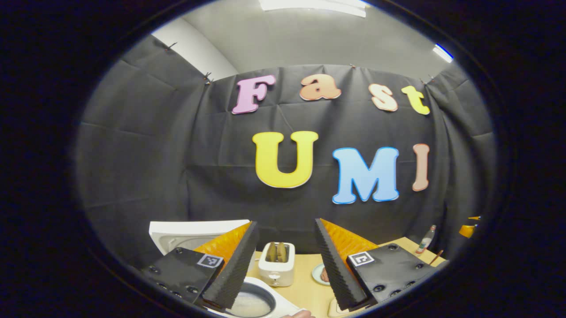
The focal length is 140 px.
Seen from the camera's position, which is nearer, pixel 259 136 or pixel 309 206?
pixel 309 206

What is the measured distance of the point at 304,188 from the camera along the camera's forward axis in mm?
697

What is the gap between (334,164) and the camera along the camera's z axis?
678mm

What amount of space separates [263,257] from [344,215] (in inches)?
18.19

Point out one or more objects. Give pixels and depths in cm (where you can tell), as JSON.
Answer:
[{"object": "toaster", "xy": [276, 266], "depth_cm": 38.2}, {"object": "pot", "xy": [252, 305]}]

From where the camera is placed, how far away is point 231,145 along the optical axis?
80.1 centimetres

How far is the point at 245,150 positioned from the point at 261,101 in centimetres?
37.4

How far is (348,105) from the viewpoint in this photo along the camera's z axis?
0.702 m

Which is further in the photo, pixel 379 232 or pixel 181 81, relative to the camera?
pixel 181 81

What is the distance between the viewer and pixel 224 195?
762 millimetres

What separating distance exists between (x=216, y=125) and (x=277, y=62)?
6.290 feet

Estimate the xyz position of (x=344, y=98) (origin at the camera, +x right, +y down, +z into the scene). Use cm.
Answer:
(36.4, -42.8, 71.7)

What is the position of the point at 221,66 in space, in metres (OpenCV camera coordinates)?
(-0.983, -1.703, 1.598)

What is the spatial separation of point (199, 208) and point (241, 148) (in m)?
0.555

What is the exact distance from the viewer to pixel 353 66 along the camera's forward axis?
2.341 feet

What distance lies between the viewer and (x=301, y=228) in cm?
68.5

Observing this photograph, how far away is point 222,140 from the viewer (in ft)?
2.672

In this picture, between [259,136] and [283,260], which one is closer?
[283,260]
